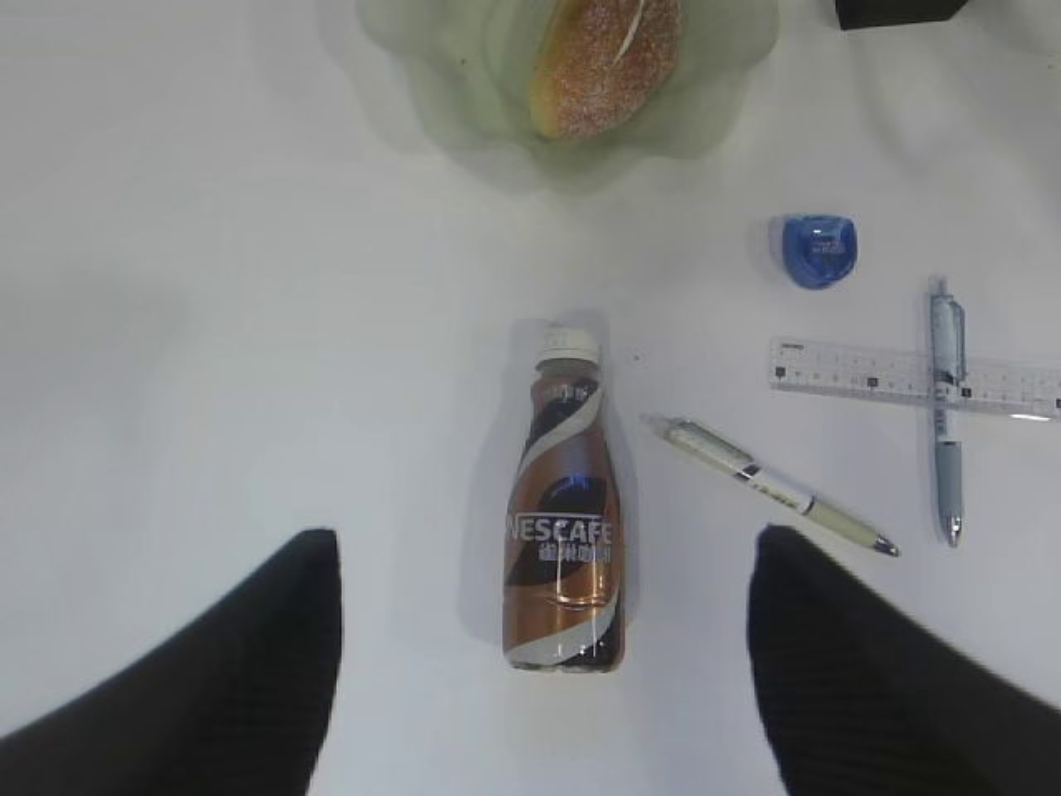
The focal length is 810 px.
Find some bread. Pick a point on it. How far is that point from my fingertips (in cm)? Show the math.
Where the fingertips would meet: at (547, 586), depth ≈ 12.0 cm
Bread: at (609, 50), depth ≈ 41.1 cm
Ahead = object depth − fingertip depth = 41.1 − 12.0 = 29.1 cm
Right of the fingertips ≈ 3.7 cm
Down from the fingertips ≈ -19.3 cm
Straight-line distance = √(ahead² + right² + down²) = √(29.1² + 3.7² + (-19.3)²) = 35.1 cm
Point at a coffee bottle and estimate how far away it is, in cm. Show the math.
Location: (566, 551)
Opposite edges: (564, 329), (564, 670)
Apparent size = 670 − 329 = 341 px
Physical size ≈ 16.2 cm
Depth = focal length × physical size / apparent size = 810 × 16.2 / 341 = 38.5 cm
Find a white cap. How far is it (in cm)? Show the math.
Location: (566, 344)
Opposite edges: (544, 345), (597, 345)
Apparent size = 597 − 544 = 53 px
Physical size ≈ 2.7 cm
Depth = focal length × physical size / apparent size = 810 × 2.7 / 53 = 41.3 cm
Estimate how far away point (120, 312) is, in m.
0.43
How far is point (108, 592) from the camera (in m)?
0.41
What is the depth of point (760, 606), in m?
0.12
